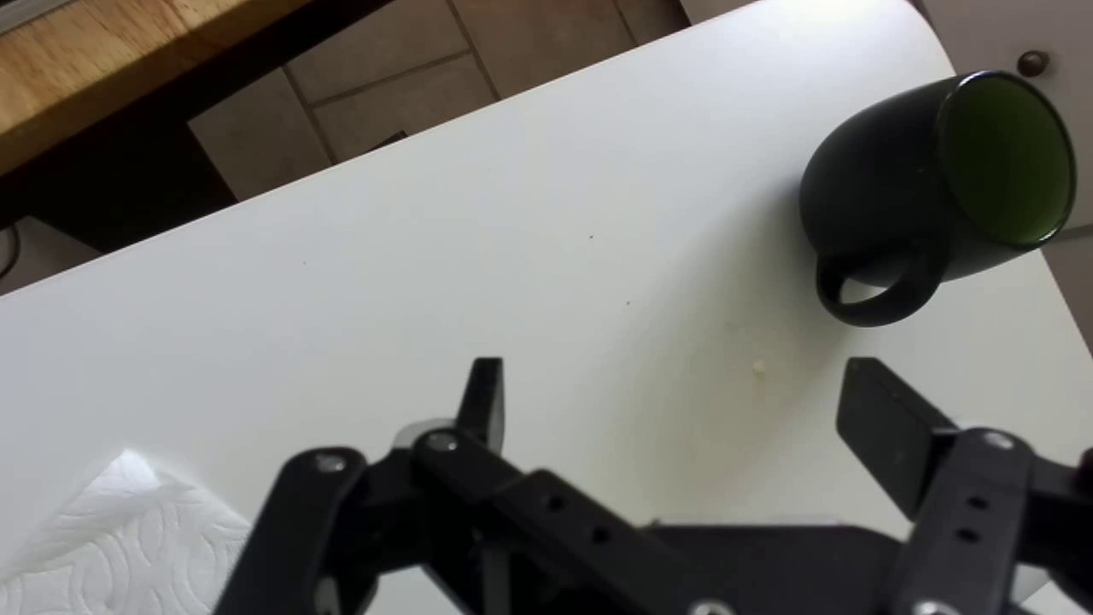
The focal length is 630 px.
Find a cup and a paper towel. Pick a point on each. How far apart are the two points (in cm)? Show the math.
Cup: at (939, 178), depth ≈ 28.5 cm
Paper towel: at (134, 552), depth ≈ 26.5 cm
Gap across the image ≈ 38.8 cm
Depth gap = 28.5 - 26.5 = 2.0 cm
Distance = √(gap across the image² + depth gap²) = √(38.8² + 2.0²) = 38.9 cm
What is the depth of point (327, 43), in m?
1.036
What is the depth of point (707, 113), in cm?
37.5
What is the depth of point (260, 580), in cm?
8.2
